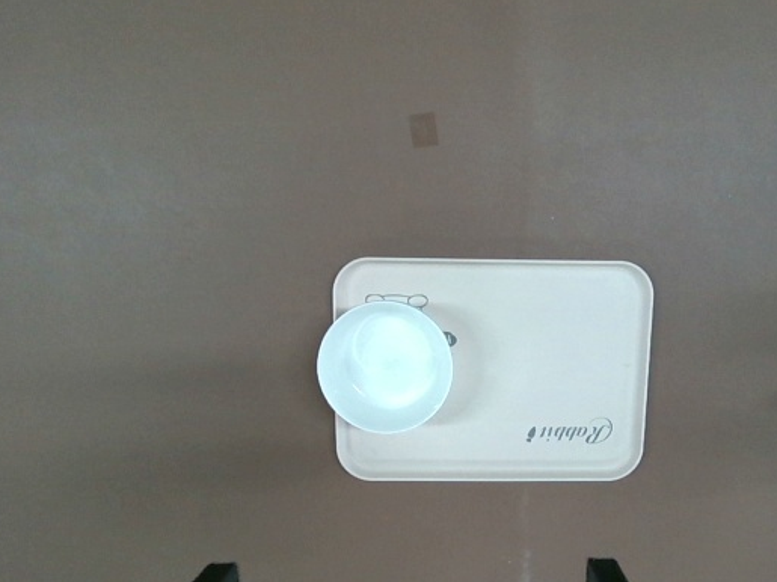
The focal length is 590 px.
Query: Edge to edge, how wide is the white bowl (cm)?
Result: 12.1 cm
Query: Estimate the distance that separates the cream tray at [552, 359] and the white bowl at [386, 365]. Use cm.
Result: 16.2 cm
